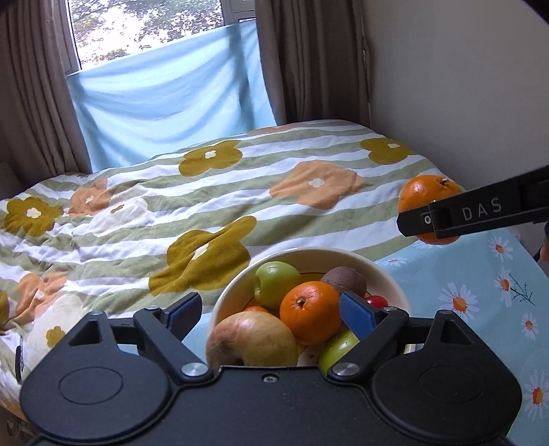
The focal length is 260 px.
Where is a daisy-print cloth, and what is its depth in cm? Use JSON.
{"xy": [483, 276], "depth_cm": 25.7}
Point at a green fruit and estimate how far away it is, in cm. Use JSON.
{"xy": [275, 279], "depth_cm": 24.9}
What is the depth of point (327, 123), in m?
1.163
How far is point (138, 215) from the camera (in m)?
0.777
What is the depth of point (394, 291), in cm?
23.7
